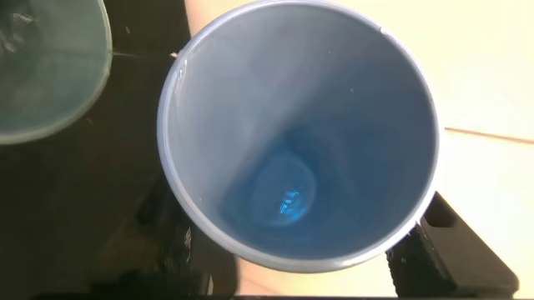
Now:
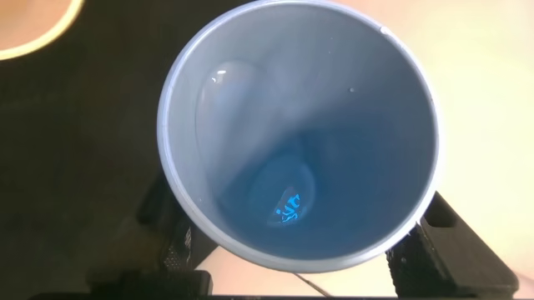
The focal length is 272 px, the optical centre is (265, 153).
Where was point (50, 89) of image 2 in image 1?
out of view
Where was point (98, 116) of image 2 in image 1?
out of view
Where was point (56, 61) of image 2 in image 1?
out of view
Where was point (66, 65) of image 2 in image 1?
out of view
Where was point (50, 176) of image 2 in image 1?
out of view
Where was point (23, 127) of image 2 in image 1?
out of view
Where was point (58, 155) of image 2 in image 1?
out of view
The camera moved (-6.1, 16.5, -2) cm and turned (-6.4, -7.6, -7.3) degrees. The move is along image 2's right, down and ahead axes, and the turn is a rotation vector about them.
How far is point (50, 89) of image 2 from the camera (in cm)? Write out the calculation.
Match in image 1: out of view, so can't triangulate
Depth ≈ 19.5 cm
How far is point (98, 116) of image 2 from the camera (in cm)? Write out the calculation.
Match in image 1: out of view, so can't triangulate
Depth ≈ 22.9 cm
